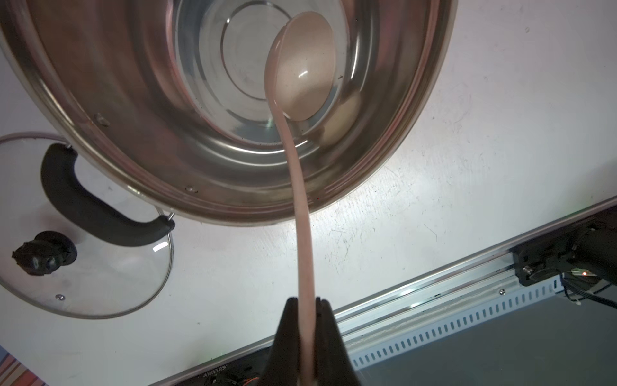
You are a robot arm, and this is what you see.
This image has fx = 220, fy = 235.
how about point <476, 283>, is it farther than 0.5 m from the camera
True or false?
False.

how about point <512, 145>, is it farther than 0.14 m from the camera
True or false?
True.

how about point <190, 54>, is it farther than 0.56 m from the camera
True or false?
False.

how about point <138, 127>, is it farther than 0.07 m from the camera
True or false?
True.

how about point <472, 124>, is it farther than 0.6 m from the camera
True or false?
False.

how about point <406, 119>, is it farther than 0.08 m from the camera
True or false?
True.

